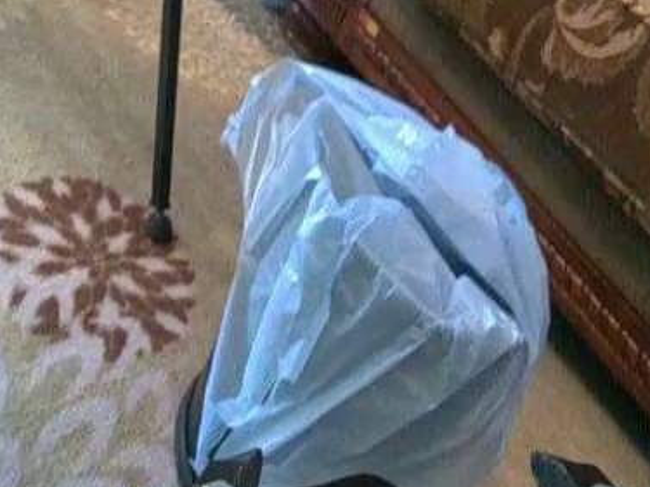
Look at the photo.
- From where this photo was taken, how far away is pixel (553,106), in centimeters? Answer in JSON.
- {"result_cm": 85.5}
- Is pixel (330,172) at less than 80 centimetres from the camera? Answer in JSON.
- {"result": true}
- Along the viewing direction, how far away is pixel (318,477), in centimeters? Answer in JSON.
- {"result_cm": 38.8}
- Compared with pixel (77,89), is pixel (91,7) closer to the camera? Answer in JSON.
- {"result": false}
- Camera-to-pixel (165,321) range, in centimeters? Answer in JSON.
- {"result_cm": 62.0}
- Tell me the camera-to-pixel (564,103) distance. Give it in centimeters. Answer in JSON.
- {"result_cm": 84.4}
